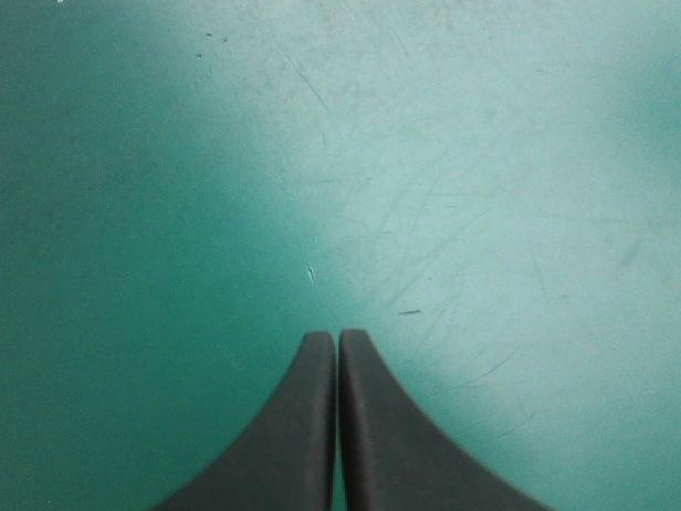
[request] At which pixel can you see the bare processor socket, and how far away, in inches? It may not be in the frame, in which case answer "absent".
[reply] absent
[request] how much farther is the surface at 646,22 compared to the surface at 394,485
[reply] roughly 7.6 inches
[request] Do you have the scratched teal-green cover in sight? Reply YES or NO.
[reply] YES
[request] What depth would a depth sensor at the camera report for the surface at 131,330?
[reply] roughly 10.5 inches
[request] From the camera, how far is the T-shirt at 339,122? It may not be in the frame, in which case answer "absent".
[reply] absent
